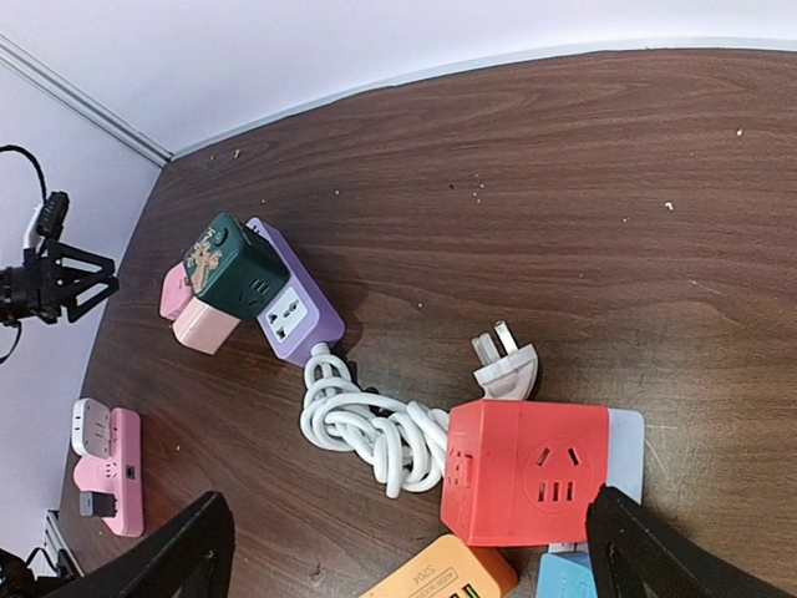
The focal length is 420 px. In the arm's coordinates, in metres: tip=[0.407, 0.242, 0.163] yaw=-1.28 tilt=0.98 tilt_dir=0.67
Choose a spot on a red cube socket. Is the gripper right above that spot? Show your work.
Red cube socket: at (527, 466)
Spot straight below the gripper: (493, 509)
Offset right in the image: about 0.012 m
Offset up in the image: about 0.016 m
Image right, in the arm's axes = (cos(yaw), sin(yaw)) = (cos(-1.28), sin(-1.28)) = (0.287, -0.958)
Image up, in the arm's axes = (-sin(yaw), cos(yaw)) = (0.958, 0.287)
Move = offset right * image right + offset up * image up = 0.012 * (0.287, -0.958) + 0.016 * (0.958, 0.287) = (0.019, -0.007) m
Target = tip + move = (0.407, 0.242) + (0.019, -0.007) = (0.426, 0.235) m
Distance to move = sqrt(0.019^2 + (-0.007)^2) = 0.02025 m
Lined up (within 0.02 m)? 0.02025 >= 0.02, so no
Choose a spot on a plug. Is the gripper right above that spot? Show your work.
Plug: at (507, 376)
Spot straight below the gripper: (493, 509)
Offset right in the image: about -0.005 m, ignoring height (the point only appears right of the landing spot because of the viewpoint)
Offset up in the image: about 0.065 m
Image right, in the arm's axes = (cos(yaw), sin(yaw)) = (cos(-1.28), sin(-1.28)) = (0.287, -0.958)
Image up, in the arm's axes = (-sin(yaw), cos(yaw)) = (0.958, 0.287)
Move = offset right * image right + offset up * image up = -0.005 * (0.287, -0.958) + 0.065 * (0.958, 0.287) = (0.061, 0.023) m
Target = tip + move = (0.407, 0.242) + (0.061, 0.023) = (0.468, 0.265) m
Distance to move = sqrt(0.061^2 + 0.023^2) = 0.065 m
Lined up (within 0.02 m)? 0.065 >= 0.02, so no
